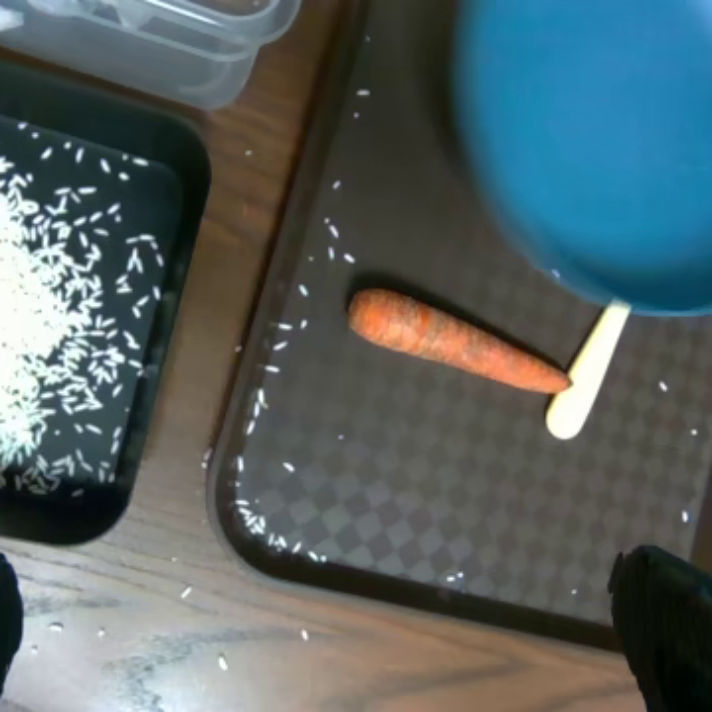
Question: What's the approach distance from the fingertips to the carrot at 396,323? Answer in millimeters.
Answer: 214 millimeters

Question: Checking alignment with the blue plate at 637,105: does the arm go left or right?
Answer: right

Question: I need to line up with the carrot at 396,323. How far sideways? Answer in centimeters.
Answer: 4.1 centimeters right

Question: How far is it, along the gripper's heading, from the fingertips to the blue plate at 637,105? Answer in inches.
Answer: 10.3 inches

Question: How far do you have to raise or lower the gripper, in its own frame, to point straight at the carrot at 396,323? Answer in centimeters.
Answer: 4.9 centimeters down

